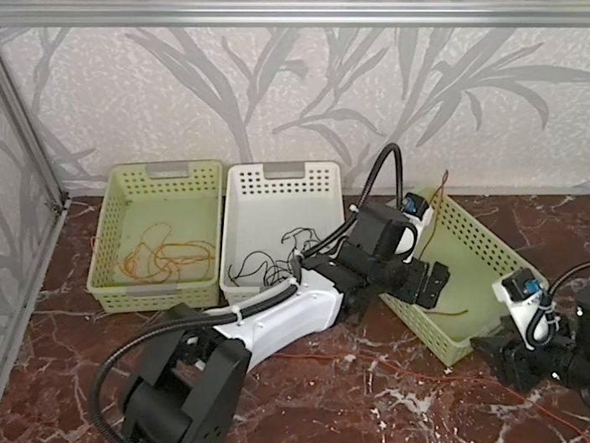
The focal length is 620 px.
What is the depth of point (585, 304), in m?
0.667
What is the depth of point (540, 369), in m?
0.745
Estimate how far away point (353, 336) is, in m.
1.027
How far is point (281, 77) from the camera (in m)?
1.085
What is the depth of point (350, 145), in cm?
120.1
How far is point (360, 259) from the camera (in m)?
0.770
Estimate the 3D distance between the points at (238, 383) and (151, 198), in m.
0.747
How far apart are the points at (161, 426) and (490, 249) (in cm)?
70.2
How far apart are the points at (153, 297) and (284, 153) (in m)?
0.386
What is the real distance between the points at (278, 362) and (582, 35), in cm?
73.7
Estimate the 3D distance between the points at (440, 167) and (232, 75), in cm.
44.6
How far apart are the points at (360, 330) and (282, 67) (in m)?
0.473
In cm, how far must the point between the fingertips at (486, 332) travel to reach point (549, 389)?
20.3
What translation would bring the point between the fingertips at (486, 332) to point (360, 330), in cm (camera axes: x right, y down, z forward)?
-16.3, 2.3, 18.4
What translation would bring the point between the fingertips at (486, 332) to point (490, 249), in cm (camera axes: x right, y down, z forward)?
6.7, -11.4, 22.6
